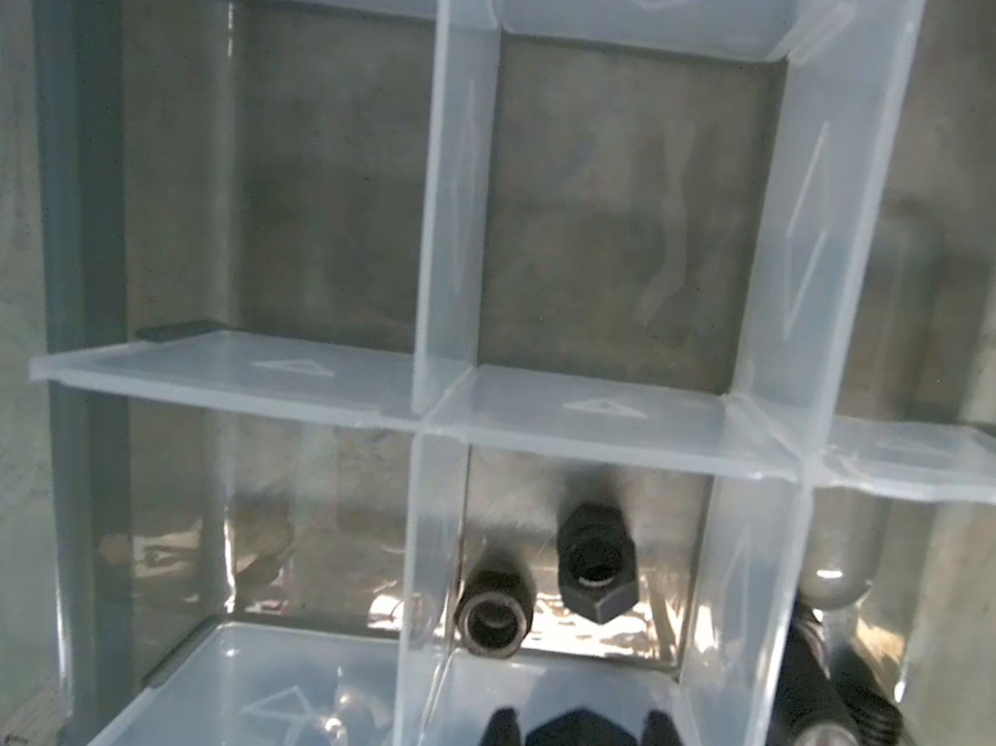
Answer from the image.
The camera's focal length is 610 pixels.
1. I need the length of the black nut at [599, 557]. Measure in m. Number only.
0.027
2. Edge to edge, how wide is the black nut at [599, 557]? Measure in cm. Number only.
1.7
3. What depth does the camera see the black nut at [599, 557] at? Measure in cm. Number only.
14.3
